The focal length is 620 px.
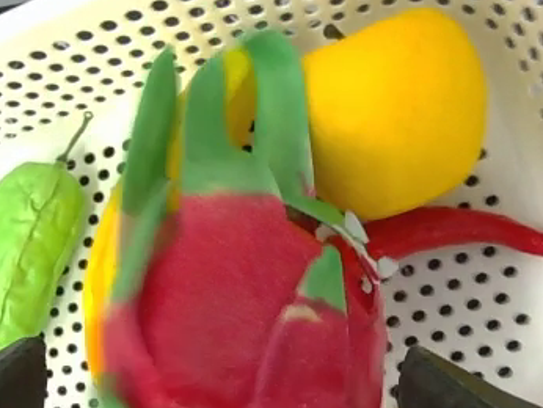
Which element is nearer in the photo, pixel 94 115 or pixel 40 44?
pixel 40 44

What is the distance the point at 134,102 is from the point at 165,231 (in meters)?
0.17

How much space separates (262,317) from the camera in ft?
0.48

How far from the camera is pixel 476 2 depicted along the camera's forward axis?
10.40 inches

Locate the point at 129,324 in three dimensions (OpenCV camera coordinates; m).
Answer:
(-0.034, 0.029, 0.144)

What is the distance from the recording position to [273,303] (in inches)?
5.92

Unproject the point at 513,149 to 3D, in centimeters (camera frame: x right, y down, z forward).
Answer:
(10.4, -2.2, 27.6)

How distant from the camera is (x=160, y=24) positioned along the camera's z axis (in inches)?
10.47

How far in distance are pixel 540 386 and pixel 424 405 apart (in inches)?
6.58

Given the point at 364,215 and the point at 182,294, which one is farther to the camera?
the point at 364,215

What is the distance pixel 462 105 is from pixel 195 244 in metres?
0.12

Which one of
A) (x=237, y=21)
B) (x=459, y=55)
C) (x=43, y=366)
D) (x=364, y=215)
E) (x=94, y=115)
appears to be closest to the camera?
(x=43, y=366)

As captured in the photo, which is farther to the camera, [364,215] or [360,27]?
[360,27]

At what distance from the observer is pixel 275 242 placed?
0.16 metres

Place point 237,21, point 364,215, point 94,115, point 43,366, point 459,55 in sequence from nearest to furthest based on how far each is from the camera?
point 43,366
point 459,55
point 364,215
point 237,21
point 94,115

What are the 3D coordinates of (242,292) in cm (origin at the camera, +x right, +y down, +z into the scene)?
(-0.7, 2.2, 15.0)

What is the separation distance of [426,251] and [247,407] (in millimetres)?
166

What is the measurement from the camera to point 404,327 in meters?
0.28

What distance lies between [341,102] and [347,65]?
0.046 feet

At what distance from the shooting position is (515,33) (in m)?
0.26

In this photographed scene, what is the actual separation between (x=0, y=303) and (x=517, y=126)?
0.25 meters

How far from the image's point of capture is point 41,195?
0.954 ft

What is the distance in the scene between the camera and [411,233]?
0.866 ft
